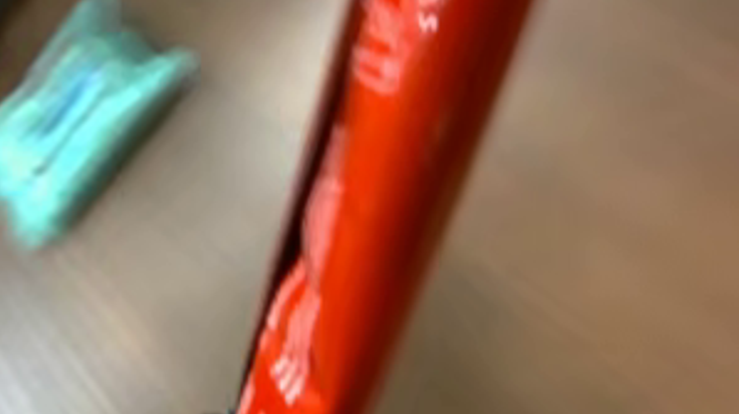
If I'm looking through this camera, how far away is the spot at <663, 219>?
0.359 m
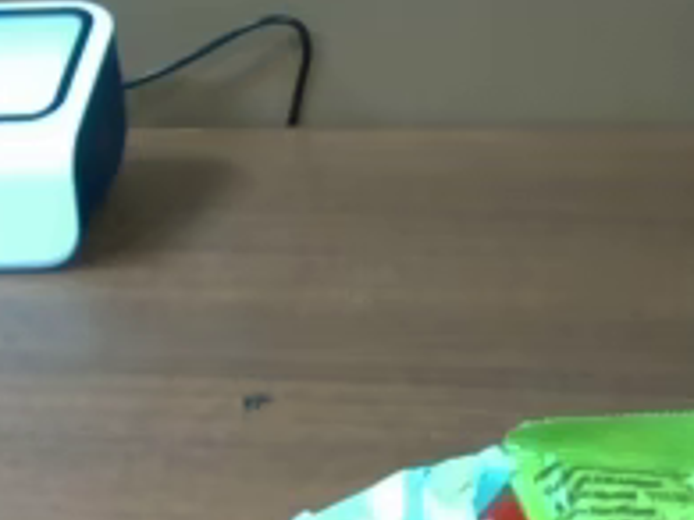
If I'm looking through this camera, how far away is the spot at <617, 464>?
0.319 m
